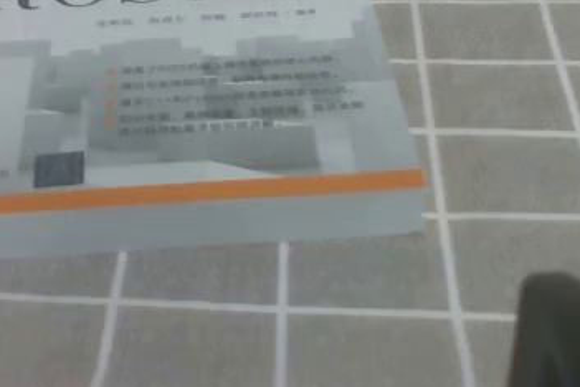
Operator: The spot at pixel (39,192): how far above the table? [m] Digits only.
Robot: 0.017
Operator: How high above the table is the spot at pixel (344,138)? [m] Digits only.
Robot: 0.017
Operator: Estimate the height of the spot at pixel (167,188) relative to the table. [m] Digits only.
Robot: 0.017
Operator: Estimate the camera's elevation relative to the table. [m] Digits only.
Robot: 0.218
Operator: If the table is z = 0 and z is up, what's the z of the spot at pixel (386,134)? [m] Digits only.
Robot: 0.017
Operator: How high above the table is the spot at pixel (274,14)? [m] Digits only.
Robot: 0.018
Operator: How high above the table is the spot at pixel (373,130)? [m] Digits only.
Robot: 0.017
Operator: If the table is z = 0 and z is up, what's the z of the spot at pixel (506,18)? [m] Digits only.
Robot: 0.000
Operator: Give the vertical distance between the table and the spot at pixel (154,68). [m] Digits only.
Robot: 0.018
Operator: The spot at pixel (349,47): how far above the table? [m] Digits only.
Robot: 0.017
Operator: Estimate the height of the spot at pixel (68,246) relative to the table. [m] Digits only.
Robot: 0.000
